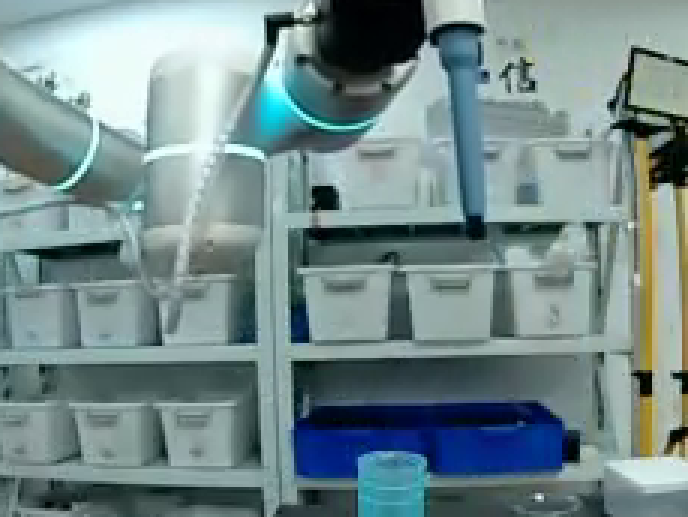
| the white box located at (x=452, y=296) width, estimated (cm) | 24.6 |
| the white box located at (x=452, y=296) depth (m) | 1.906 |
